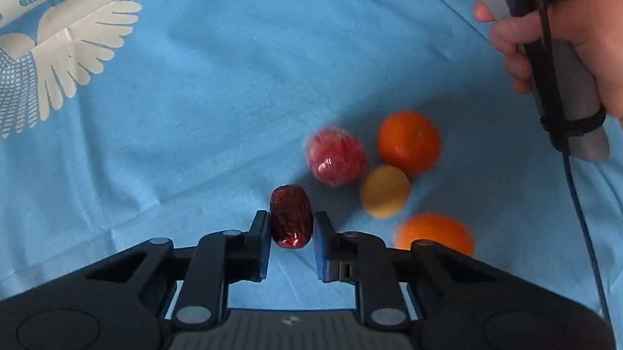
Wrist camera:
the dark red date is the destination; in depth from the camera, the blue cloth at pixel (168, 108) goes closer
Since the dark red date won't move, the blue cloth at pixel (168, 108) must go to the right in the image to meet it.
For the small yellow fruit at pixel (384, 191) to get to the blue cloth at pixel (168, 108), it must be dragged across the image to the left.
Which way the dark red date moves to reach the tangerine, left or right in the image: right.
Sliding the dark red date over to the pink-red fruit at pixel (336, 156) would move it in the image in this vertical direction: up.
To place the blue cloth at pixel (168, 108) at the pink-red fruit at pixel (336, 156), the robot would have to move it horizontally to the right in the image.
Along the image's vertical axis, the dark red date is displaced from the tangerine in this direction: down.
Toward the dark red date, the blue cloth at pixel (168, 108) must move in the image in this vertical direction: down.
